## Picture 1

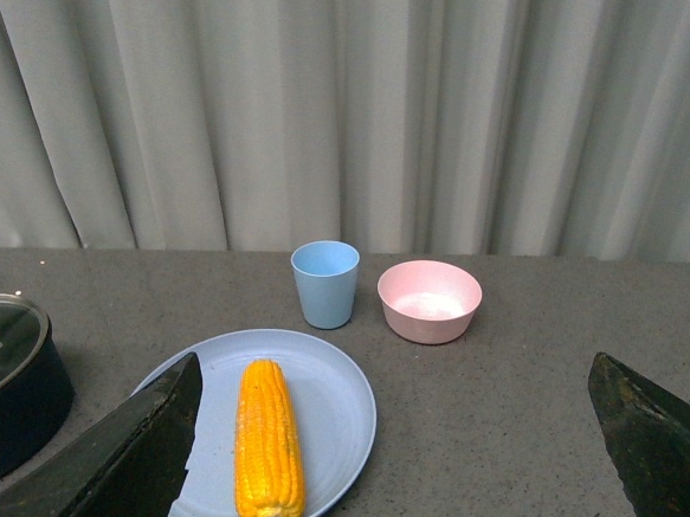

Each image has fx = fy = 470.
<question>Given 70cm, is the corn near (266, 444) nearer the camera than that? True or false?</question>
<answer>true</answer>
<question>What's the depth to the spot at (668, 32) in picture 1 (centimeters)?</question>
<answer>around 55.2cm</answer>
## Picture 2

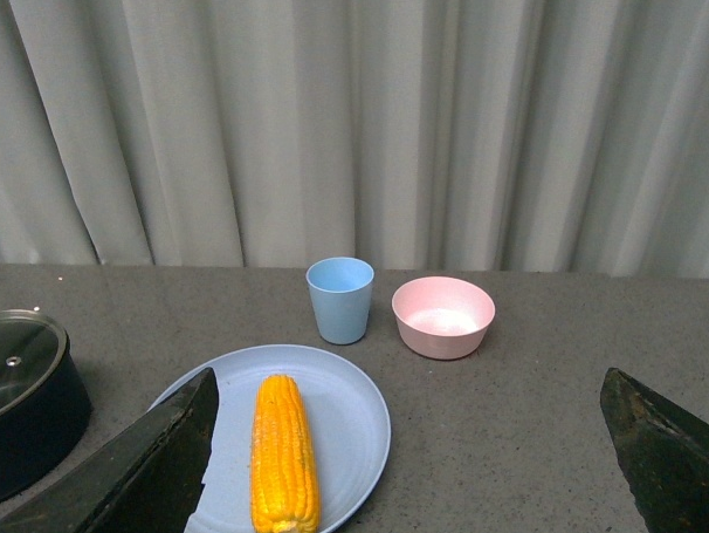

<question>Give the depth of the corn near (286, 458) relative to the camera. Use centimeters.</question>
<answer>around 35.6cm</answer>
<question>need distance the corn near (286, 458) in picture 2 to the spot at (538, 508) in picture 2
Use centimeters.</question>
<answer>around 20.7cm</answer>
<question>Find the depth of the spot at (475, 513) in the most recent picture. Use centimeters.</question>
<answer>around 36.6cm</answer>
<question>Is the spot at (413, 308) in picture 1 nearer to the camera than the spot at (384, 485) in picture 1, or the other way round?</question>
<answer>the spot at (384, 485) in picture 1</answer>
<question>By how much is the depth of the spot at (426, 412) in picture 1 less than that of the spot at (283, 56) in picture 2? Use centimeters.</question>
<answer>12.2cm</answer>
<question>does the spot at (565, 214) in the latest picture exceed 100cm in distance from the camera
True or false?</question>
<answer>false</answer>
